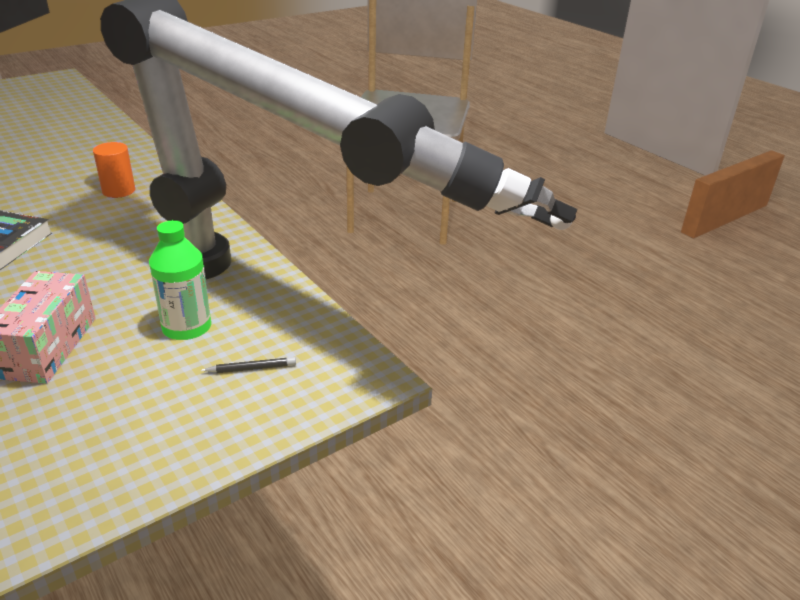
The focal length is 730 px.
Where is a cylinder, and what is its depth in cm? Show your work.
Pixel: (114, 169)
Edges: (108, 142), (119, 197)
Size in the image = √((119 - 108)² + (197 - 142)²) = 56 px
Actual size ≈ 9.1 cm
Distance = focal length · actual size / size in the image = 730 · 9.1 / 56 = 118.6 cm
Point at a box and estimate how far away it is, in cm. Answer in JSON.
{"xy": [43, 325], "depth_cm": 82.3}
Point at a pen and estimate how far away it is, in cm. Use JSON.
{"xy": [252, 365], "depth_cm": 86.7}
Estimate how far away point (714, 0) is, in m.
3.205
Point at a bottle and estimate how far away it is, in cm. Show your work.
Pixel: (179, 284)
Edges: (169, 221), (188, 339)
Size in the image = √((188 - 169)² + (339 - 221)²) = 120 px
Actual size ≈ 15.3 cm
Distance = focal length · actual size / size in the image = 730 · 15.3 / 120 = 93.1 cm
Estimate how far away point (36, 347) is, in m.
0.812
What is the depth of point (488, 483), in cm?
189.0
